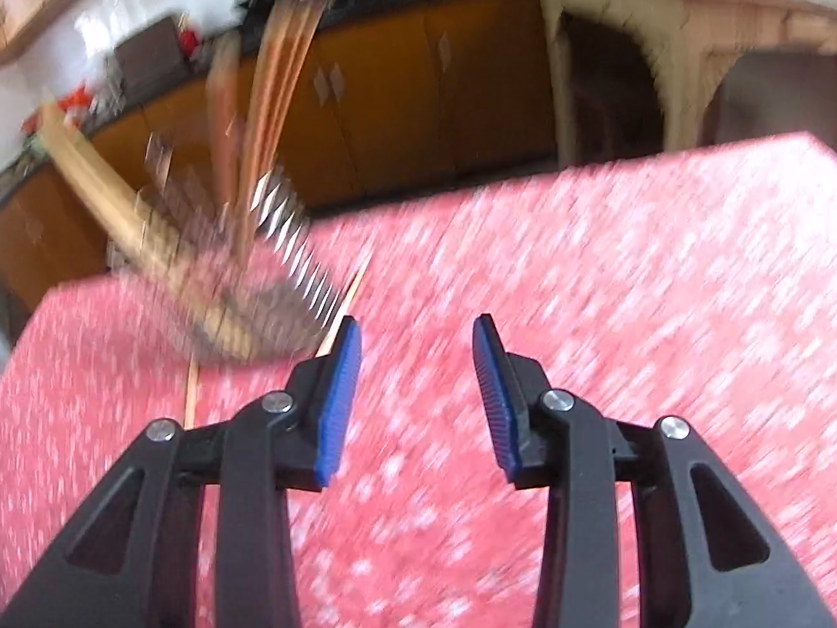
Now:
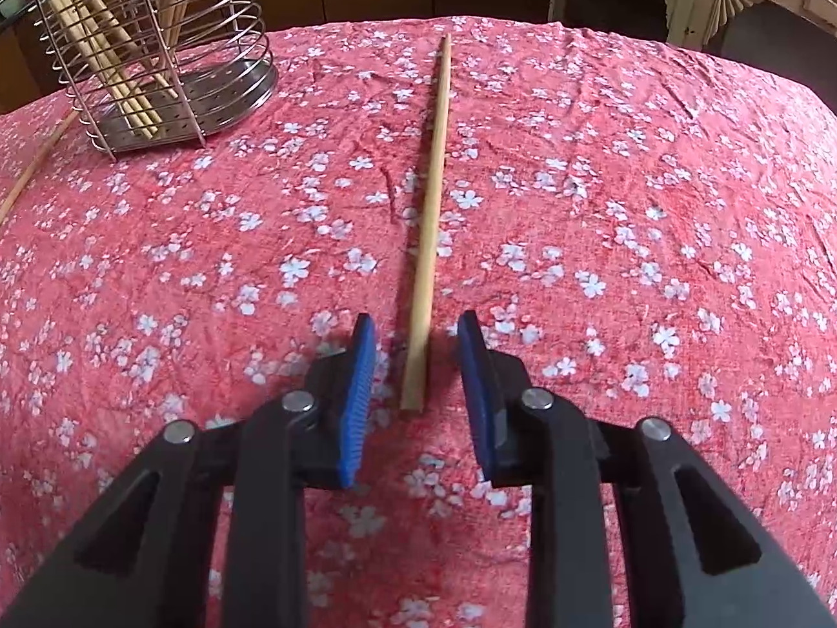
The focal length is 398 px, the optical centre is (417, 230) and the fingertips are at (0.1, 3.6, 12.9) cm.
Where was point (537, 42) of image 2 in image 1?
[545, 212]
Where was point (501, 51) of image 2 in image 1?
[517, 235]
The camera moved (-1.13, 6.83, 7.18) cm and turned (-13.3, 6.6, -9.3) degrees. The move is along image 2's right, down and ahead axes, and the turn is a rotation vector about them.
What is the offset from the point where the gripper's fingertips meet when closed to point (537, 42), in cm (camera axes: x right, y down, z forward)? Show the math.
In image 1: (545, 212)
Lens distortion: too large to triangulate
Estimated depth: about 28.0 cm
Right of the camera: about 9.5 cm
Down from the camera: about -14.9 cm
Offset = (right, down, depth) - fingertips = (9.5, -14.9, 28.0) - (0.1, 3.6, 12.9) = (9.4, -18.5, 15.1) cm
If I closed now, would that point be between the fingertips? no
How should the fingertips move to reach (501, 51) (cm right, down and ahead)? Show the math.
In image 1: (517, 235)
Lens distortion: too large to triangulate
Estimated depth: about 26.4 cm
Right of the camera: about 6.1 cm
Down from the camera: about -13.0 cm
Offset = (right, down, depth) - fingertips = (6.1, -13.0, 26.4) - (0.1, 3.6, 12.9) = (6.0, -16.6, 13.5) cm
If I closed now, would that point be between the fingertips? no
